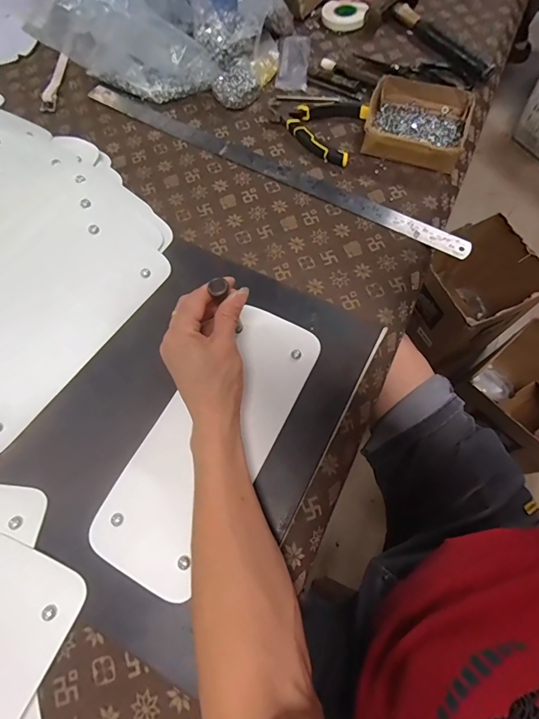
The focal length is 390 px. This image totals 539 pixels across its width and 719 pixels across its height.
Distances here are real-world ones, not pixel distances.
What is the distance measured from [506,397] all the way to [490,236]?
16.62 inches

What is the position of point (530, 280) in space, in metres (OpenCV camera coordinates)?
(0.654, -0.199, 0.968)

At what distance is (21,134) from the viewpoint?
0.523 m

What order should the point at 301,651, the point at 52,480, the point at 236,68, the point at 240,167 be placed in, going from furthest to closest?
1. the point at 236,68
2. the point at 240,167
3. the point at 52,480
4. the point at 301,651

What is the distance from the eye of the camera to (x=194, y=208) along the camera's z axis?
0.531 metres

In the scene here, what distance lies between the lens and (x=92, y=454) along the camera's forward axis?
410mm

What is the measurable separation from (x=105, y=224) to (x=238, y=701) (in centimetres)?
48.0

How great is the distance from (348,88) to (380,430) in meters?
0.523

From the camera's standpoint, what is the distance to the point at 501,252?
98.2 cm

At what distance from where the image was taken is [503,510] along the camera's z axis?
48.1cm

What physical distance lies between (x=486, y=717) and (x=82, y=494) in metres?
0.360

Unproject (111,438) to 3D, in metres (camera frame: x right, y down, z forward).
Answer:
(-0.172, 0.087, 0.422)

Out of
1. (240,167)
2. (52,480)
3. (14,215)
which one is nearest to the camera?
(52,480)

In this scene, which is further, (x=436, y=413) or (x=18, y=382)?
(x=436, y=413)

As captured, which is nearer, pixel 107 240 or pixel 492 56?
pixel 107 240

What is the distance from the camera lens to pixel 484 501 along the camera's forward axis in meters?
0.482

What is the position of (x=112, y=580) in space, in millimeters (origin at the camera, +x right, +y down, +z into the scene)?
(-145, 204, 358)

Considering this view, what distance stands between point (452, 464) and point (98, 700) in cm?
44.8

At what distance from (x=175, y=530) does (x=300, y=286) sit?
30.6 centimetres

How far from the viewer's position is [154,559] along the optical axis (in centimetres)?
36.0

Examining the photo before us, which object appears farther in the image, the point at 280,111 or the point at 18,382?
the point at 280,111

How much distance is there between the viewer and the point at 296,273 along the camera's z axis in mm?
489

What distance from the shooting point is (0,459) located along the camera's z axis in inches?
16.10
